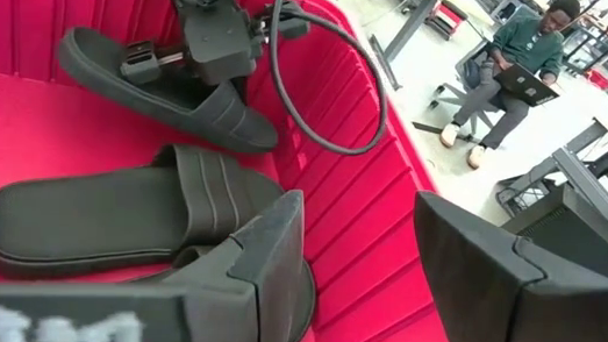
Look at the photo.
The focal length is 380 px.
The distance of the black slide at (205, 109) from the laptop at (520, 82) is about 2.58 m.
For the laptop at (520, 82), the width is 0.18 m.
